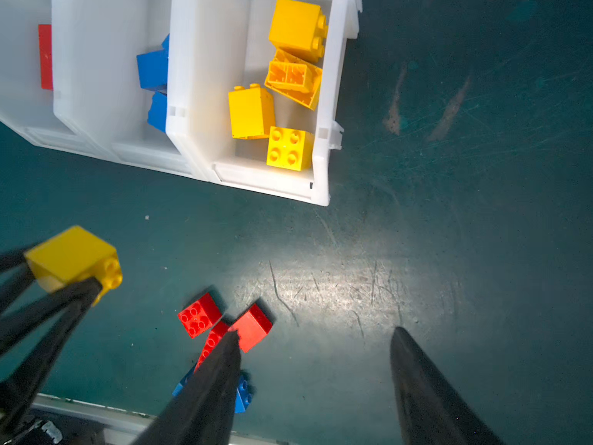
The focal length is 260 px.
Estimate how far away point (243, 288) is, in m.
0.297
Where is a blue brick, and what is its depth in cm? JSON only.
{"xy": [157, 112], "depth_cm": 25.6}
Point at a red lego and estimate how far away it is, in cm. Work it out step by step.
Position in the image: (198, 317)
Edge pixels: (192, 304), (209, 328)
Span in the image = sqrt((209 - 192)^2 + (328 - 304)^2) = 29 px
Physical span ≈ 3.2 cm
Distance from the camera = focal length * physical span / span in the image = 260 * 3.2 / 29 = 28.7 cm
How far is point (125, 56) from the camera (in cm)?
26.8
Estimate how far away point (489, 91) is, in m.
0.216
